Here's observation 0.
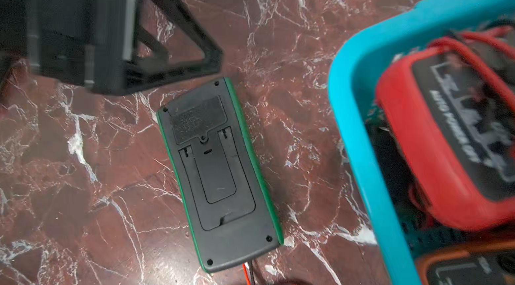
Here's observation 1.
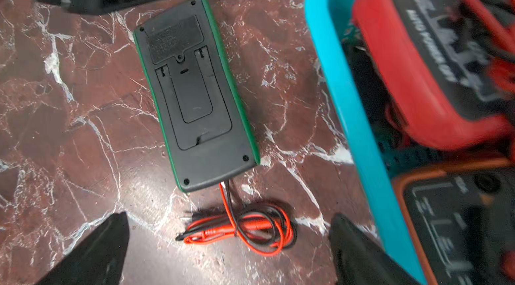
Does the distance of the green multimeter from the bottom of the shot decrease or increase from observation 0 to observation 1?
Increase.

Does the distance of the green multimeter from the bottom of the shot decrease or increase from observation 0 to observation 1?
Increase.

